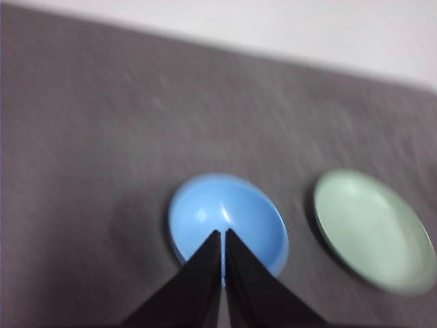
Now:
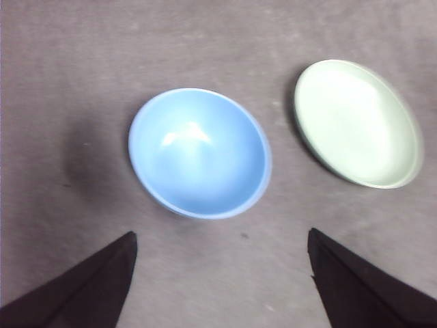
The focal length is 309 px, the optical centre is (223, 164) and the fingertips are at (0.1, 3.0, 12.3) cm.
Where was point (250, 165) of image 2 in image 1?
[269, 249]
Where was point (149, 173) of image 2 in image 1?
[183, 243]
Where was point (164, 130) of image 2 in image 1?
[199, 211]
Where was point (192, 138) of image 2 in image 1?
[222, 221]
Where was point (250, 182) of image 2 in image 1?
[268, 262]
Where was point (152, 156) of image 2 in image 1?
[187, 230]
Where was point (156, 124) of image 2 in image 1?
[193, 204]
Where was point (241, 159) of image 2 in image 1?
[262, 244]
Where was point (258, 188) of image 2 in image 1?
[275, 267]
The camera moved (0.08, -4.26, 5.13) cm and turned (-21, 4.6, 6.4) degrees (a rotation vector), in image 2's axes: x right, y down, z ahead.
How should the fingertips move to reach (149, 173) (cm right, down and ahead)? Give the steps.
In image 1: (183, 243)
Lens distortion: small
Corrected for the turn = (183, 243) rotated by (21, -4.6, -6.4) degrees = (161, 134)
Shift in y = 134 - 173 = -39 px
Pixels from centre = 134 - 164 = -30 px
Depth = (focal length * move down - pixels from centre * move ahead) / shift = (309 * (-4.26) - (-30) * 5.13) / (-39) = (-1316.34 - (-153.9)) / (-39) = -1162.44 / (-39) = 29.8 cm
Right of the camera = (x - centre x) * depth / focal length = (149 - 223) * 29.8 / 309 = -7.1 cm
Down from the camera = (y - centre y) * depth / focal length = (173 - 164) * 29.8 / 309 = 0.9 cm
From the fingertips = (right, down, depth) - fingertips = (-7.1, 0.9, 29.8) - (0.1, 3.0, 12.3) = (-7.2, -2.1, 17.5) cm
If I closed now, would that point be between the fingertips? no
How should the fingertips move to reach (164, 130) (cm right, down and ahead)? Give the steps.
In image 1: (199, 211)
Lens distortion: small
Corrected for the turn = (199, 211) rotated by (21, -4.6, -6.4) degrees = (172, 100)
Shift in y = 100 - 130 = -30 px
Pixels from centre = 100 - 164 = -64 px
Depth = (focal length * move down - pixels from centre * move ahead) / shift = (309 * (-4.26) - (-64) * 5.13) / (-30) = (-1316.34 - (-328.32)) / (-30) = -988.02 / (-30) = 32.9 cm
Right of the camera = (x - centre x) * depth / focal length = (164 - 223) * 32.9 / 309 = -6.3 cm
Down from the camera = (y - centre y) * depth / focal length = (130 - 164) * 32.9 / 309 = -3.6 cm
From the fingertips = (right, down, depth) - fingertips = (-6.3, -3.6, 32.9) - (0.1, 3.0, 12.3) = (-6.4, -6.6, 20.6) cm
If I closed now, would that point be between the fingertips? no
